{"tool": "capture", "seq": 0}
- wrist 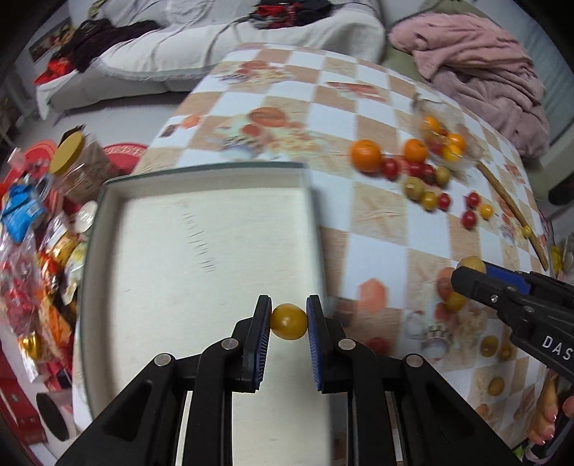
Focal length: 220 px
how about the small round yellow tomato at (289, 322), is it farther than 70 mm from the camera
yes
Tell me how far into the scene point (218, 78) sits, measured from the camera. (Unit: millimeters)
282 mm
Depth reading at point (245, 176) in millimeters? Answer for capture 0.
197 mm
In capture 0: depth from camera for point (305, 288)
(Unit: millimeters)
181 mm
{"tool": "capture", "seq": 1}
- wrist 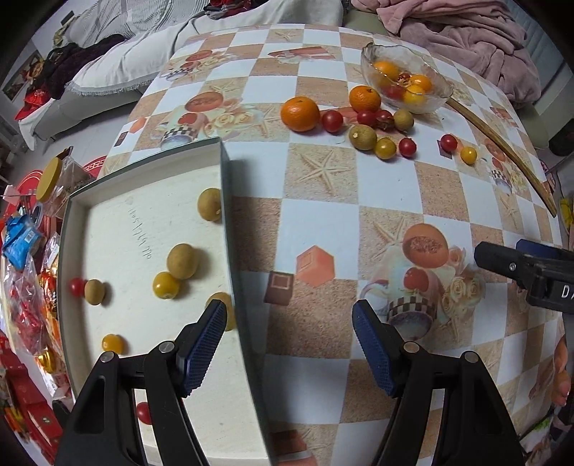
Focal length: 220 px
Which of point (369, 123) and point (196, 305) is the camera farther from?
point (369, 123)
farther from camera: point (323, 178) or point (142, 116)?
point (142, 116)
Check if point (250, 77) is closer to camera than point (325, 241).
no
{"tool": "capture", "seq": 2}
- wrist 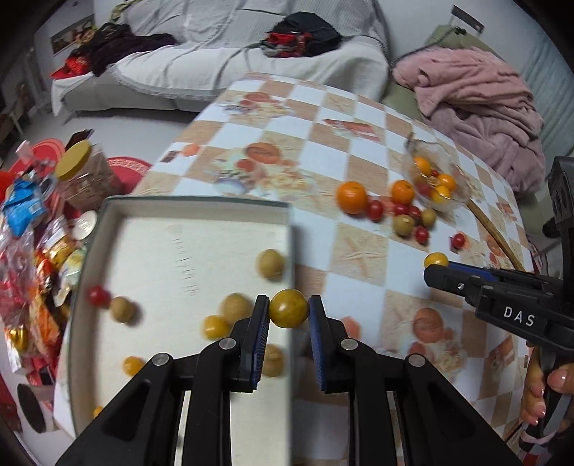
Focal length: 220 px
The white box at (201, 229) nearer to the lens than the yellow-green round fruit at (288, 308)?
no
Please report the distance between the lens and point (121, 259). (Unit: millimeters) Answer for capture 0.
173 mm
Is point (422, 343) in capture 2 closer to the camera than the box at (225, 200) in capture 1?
no
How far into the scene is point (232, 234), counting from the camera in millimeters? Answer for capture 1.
172 mm
